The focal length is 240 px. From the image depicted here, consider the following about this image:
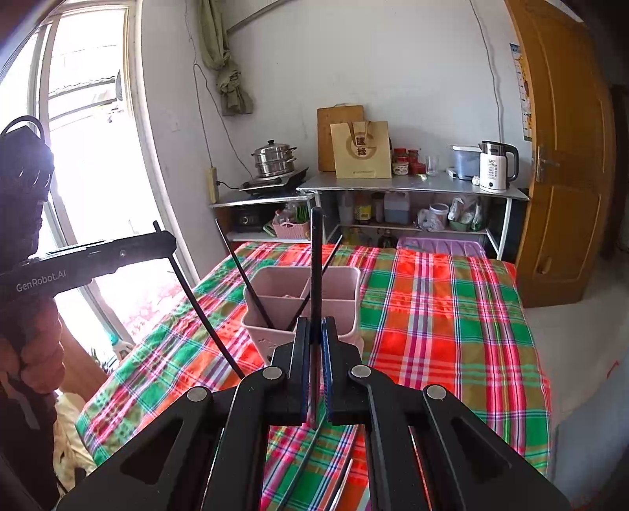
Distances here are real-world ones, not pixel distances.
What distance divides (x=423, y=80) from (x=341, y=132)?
661 millimetres

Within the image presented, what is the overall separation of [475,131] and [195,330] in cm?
167.5

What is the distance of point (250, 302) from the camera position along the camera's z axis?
0.32 metres

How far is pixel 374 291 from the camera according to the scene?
481 millimetres

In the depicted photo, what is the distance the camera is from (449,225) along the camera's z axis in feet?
4.31

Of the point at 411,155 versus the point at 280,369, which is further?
the point at 411,155

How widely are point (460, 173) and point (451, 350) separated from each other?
46.02 inches

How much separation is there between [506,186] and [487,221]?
426mm

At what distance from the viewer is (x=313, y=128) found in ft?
4.77

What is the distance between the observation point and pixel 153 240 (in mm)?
132

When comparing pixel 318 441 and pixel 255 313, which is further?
pixel 255 313

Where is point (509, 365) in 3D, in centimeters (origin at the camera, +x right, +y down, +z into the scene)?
(30.3, 15.7, 25.5)

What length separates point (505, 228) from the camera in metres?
0.92

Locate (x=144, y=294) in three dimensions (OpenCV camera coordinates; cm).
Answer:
(-155.9, 28.1, 185.0)

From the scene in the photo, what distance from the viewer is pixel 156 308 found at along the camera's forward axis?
5.374ft

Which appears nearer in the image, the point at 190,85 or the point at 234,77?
the point at 190,85

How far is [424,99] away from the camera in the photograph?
1.09m
